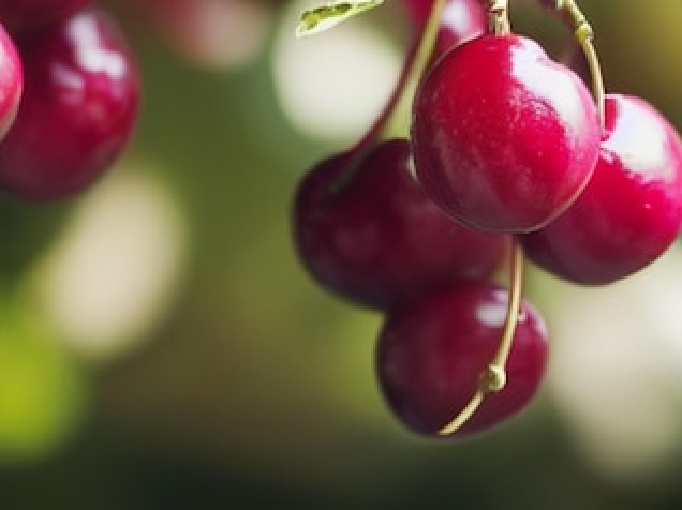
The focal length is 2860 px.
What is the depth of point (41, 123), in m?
0.325
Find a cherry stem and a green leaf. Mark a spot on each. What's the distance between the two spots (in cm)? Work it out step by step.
Cherry stem: at (502, 348), depth ≈ 29.6 cm
Green leaf: at (350, 3), depth ≈ 27.3 cm
Difference across the image ≈ 3.9 cm
Depth difference = 29.6 − 27.3 = 2.3 cm
Straight-line distance = √(difference across the image² + depth difference²) = √(3.9² + 2.3²) = 4.5 cm
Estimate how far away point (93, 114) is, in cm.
32.9
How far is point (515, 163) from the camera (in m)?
0.273
